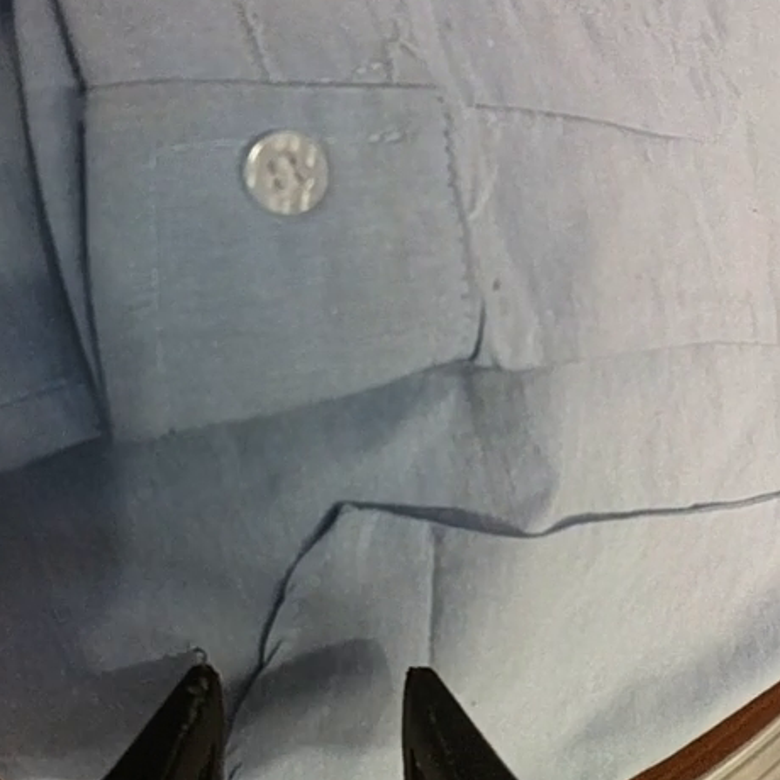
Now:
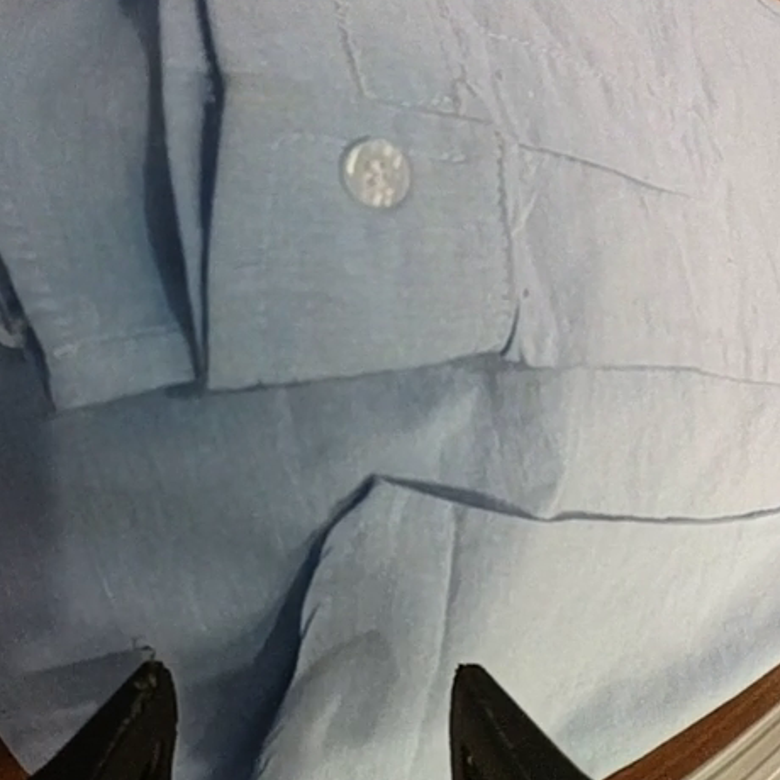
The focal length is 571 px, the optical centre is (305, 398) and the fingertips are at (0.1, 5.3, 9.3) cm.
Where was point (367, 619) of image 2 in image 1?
[339, 649]
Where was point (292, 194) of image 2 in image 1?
[180, 216]
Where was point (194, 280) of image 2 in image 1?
[84, 330]
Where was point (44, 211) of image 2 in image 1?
out of view
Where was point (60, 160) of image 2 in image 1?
out of view
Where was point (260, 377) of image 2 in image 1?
[171, 426]
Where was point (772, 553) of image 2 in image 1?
out of view
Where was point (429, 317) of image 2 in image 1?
[369, 335]
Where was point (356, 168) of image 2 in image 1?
[259, 171]
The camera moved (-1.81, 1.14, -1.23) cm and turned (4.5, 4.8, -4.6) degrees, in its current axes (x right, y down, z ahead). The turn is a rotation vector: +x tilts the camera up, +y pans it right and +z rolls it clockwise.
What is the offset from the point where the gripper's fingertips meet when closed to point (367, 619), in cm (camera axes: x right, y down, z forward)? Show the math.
In image 1: (339, 649)
Lens distortion: large, but it mostly cancels out here
Corrected for the turn = (339, 649) rotated by (-4.5, -4.8, 4.6) degrees = (269, 705)
Disparity in x = 269 − 367 = -98 px
Pixels from centre = 269 − 305 = -36 px
Depth = (focal length × move right − pixels from centre × move ahead) / disparity = (571 × (-1.81) − (-36) × (-1.23)) / (-98) = (-1033.51 − 44.28) / (-98) = -1077.79 / (-98) = 11.0 cm
Right of the camera ≈ 1.2 cm
Down from the camera ≈ 4.5 cm
From the fingertips = (right, down, depth) − fingertips = (1.2, 4.5, 11.0) − (0.1, 5.3, 9.3) = (1.1, -0.8, 1.7) cm
If I closed now, would that point be between the fingertips? no
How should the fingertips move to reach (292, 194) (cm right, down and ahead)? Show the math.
In image 1: (180, 216)
Lens distortion: small
Corrected for the turn = (180, 216) rotated by (-4.5, -4.8, 4.6) degrees = (146, 250)
Disparity in x = 146 − 292 = -146 px
Pixels from centre = 146 − 305 = -159 px
Depth = (focal length × move right − pixels from centre × move ahead) / disparity = (571 × (-1.81) − (-159) × (-1.23)) / (-146) = (-1033.51 − 195.57) / (-146) = -1229.08 / (-146) = 8.4 cm
Right of the camera = (x − centre x) × depth / focal length = (292 − 305) × 8.4 / 571 = -0.2 cm
Down from the camera = (y − centre y) × depth / focal length = (194 − 398) × 8.4 / 571 = -3.0 cm
From the fingertips = (right, down, depth) − fingertips = (-0.2, -3.0, 8.4) − (0.1, 5.3, 9.3) = (-0.3, -8.3, -0.9) cm
If I closed now, would that point be between the fingertips? no
